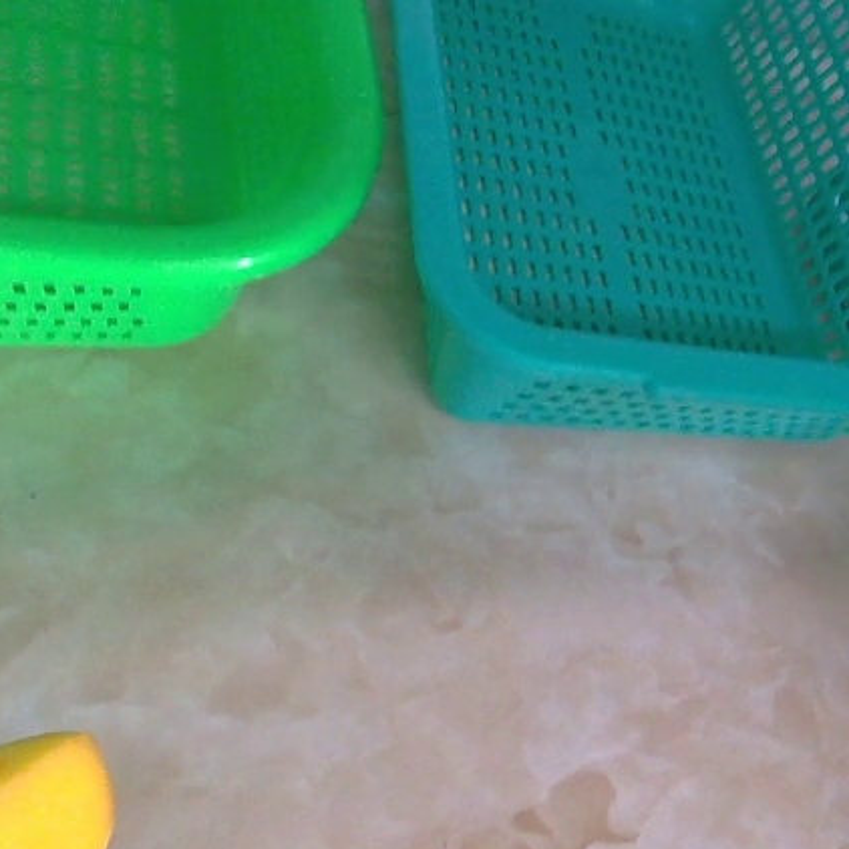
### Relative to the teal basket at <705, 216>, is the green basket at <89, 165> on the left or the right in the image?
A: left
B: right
A

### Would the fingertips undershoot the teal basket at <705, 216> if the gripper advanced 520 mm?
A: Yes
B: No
B

